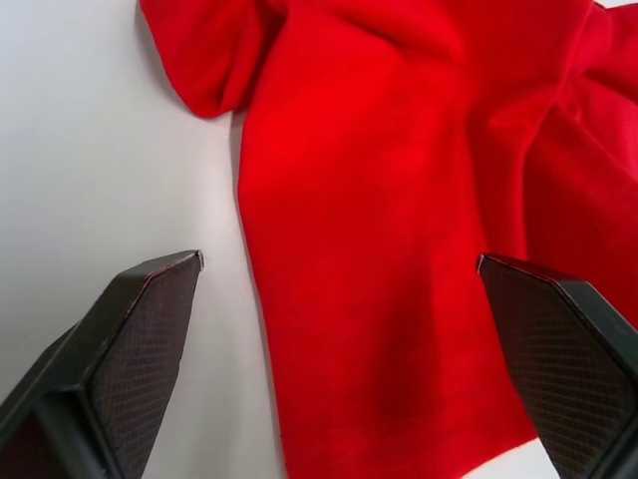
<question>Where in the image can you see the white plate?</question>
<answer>I'd need a view that shows the white plate, and this one doesn't.</answer>
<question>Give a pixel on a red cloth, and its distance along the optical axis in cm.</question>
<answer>(380, 250), 11.2 centimetres</answer>
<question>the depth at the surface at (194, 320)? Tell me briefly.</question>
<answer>9.4 centimetres from the camera.</answer>
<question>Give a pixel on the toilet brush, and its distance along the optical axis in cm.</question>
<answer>I don't see the toilet brush anywhere in the frame.</answer>
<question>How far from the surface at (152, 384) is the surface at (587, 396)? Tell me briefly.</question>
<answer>I'd say 7.5 centimetres.</answer>
